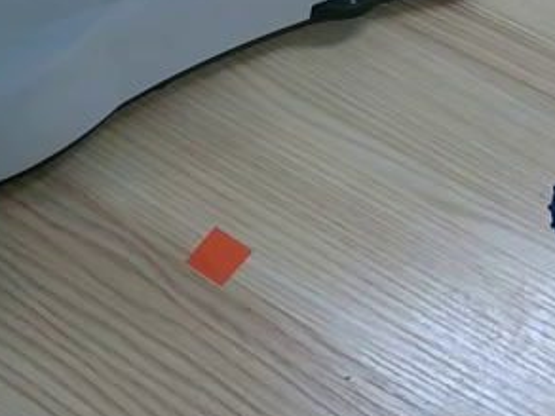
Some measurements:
Q1. Guess how far the spot at pixel (94, 177) is from the lens. Answer in inches. Reply in plain English.
A1. The spot at pixel (94, 177) lies at roughly 12.6 inches from the camera.

Q2. Less than 20 inches from the camera: is that where the spot at pixel (358, 390) is?
A2. yes

Q3. depth from camera for the spot at pixel (498, 384)
Answer in inches. Reply in plain English.
A3. Relative to the camera, the spot at pixel (498, 384) sits at a depth of 11.3 inches.

Q4. Please report the distance between the lens and the spot at pixel (510, 327). Answer in inches. Reply in plain English.
A4. Seen from the camera, the spot at pixel (510, 327) lies at a depth of 11.7 inches.

